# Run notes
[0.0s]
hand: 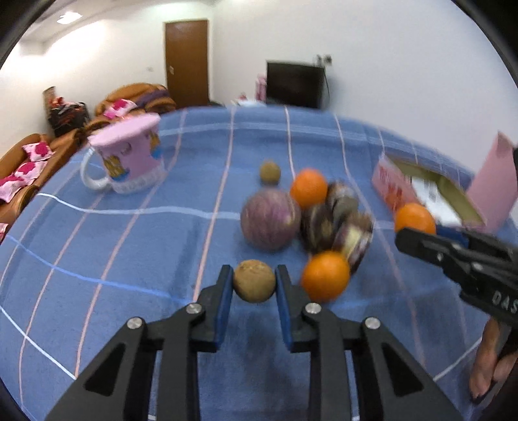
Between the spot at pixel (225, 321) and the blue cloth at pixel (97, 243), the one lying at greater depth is the blue cloth at pixel (97, 243).
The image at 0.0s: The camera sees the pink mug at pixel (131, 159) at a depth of 19.9 cm.
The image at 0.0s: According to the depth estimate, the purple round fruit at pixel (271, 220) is 14.3 cm from the camera.
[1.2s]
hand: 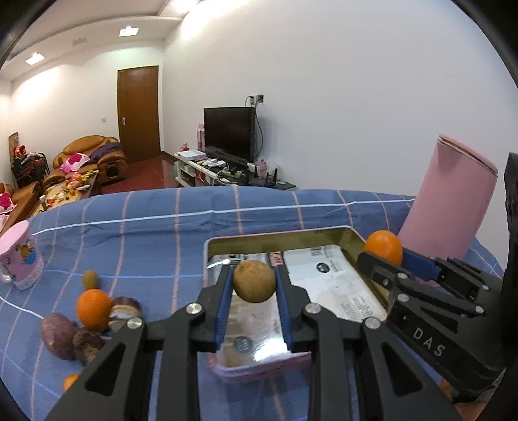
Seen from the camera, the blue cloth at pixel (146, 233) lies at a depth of 25.5 cm.
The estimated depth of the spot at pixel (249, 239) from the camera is 23.7 cm.
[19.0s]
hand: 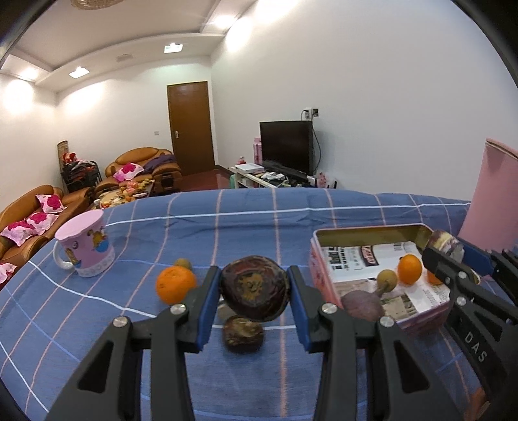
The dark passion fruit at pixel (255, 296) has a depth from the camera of 10.1 cm.
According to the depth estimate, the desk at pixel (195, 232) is 30.2 cm from the camera.
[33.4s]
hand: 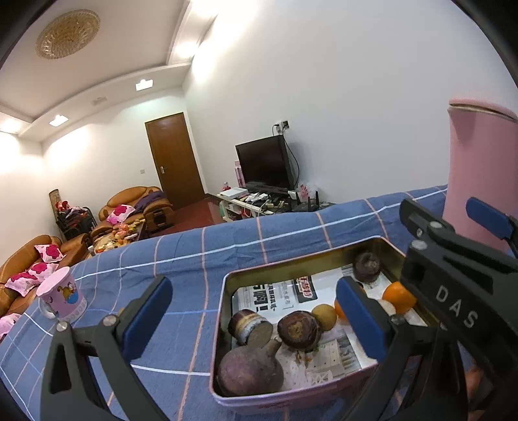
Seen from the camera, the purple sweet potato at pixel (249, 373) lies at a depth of 10.3 cm.
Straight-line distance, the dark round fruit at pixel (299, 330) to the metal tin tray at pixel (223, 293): 8.6 cm.
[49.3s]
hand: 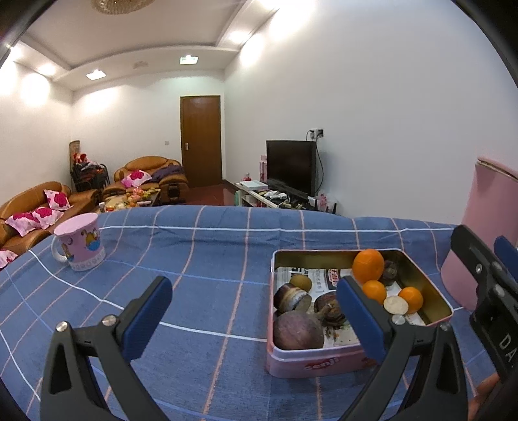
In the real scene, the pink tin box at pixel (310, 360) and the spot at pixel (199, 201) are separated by 336.4 cm, point to point.
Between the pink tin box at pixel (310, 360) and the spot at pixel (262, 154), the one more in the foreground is the pink tin box at pixel (310, 360).
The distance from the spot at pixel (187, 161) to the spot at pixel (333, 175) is 341.7 cm.
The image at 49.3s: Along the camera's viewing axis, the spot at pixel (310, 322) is 14.2 cm out.
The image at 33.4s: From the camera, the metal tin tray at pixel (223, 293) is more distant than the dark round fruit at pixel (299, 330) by 4.3 cm.
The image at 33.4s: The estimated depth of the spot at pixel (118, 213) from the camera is 288.7 cm.
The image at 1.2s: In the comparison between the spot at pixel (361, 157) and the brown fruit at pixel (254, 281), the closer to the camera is the brown fruit at pixel (254, 281).
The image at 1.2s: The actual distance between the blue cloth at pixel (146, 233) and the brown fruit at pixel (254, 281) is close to 21.7 cm.
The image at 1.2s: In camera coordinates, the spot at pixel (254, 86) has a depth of 140.2 cm.
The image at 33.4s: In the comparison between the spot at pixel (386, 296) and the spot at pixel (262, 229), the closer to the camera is the spot at pixel (386, 296).
